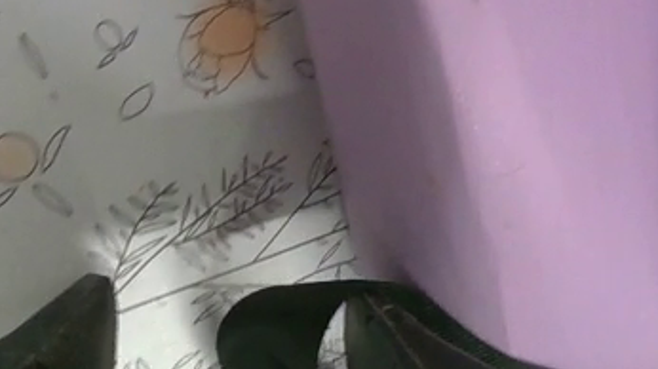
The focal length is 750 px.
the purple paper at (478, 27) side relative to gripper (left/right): Right.
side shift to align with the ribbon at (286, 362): 1.4 cm to the right.
